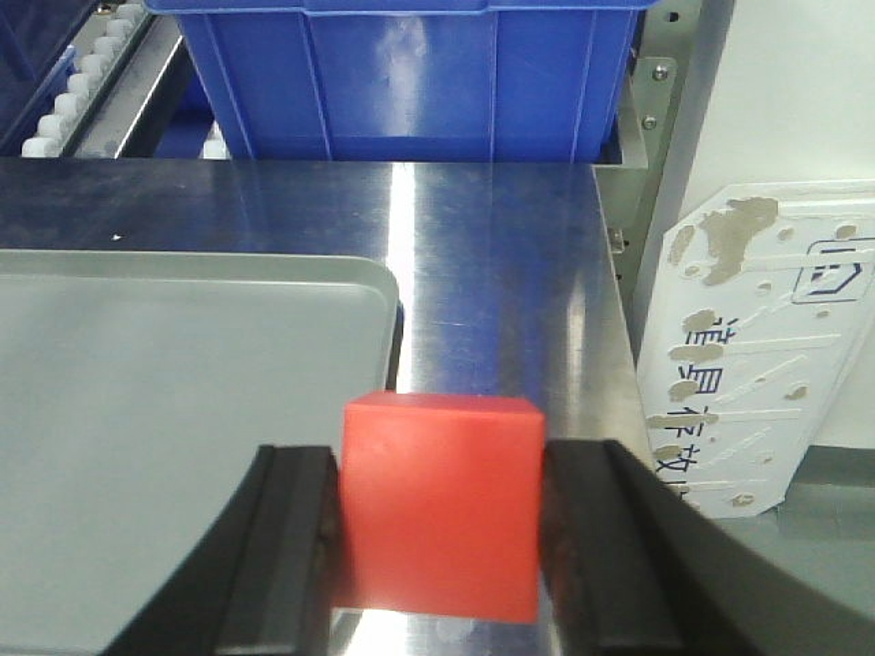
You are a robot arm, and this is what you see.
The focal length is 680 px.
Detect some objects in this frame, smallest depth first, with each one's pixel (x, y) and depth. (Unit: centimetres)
1. gray tray: [138, 390], 37.6 cm
2. blue plastic bin: [317, 79], 51.9 cm
3. white panel: [764, 294], 88.7 cm

